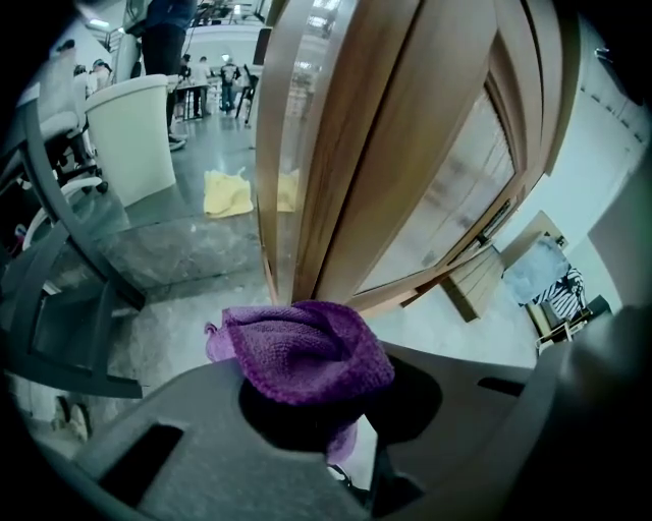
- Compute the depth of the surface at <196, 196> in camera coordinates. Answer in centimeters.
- 34.5 cm
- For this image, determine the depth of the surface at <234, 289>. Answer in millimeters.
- 547 mm
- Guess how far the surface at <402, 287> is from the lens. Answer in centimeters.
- 23.5 cm
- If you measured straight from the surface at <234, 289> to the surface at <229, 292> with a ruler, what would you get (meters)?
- 0.023 m
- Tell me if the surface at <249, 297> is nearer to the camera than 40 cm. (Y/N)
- N
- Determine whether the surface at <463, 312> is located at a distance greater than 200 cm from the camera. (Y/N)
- N
